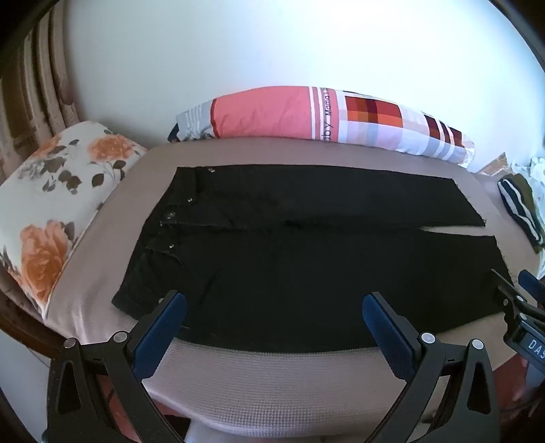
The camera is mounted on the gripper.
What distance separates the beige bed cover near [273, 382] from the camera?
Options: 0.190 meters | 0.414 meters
0.190 meters

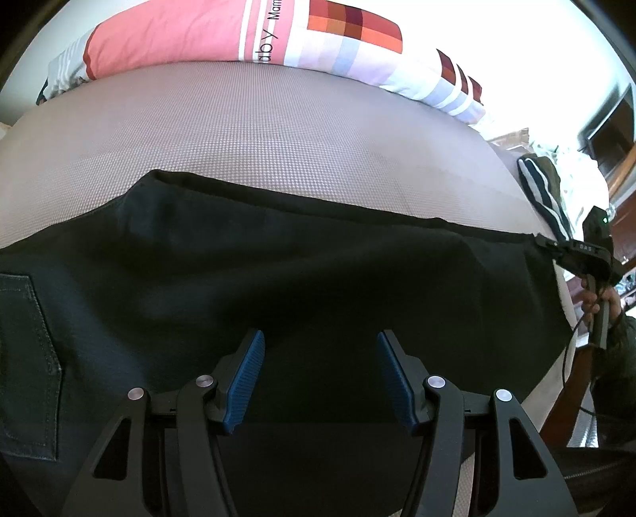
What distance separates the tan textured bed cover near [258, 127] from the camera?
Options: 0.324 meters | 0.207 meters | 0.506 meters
0.207 meters

